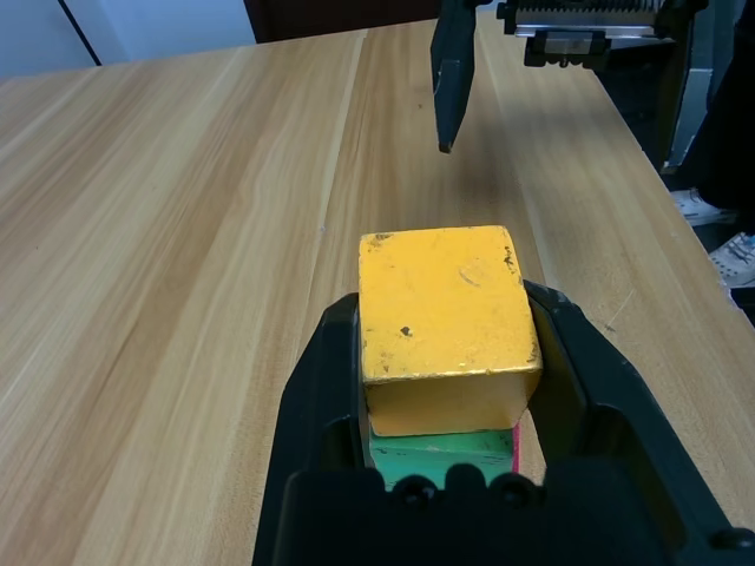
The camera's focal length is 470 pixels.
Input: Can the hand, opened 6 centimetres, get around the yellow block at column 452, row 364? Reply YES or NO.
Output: YES
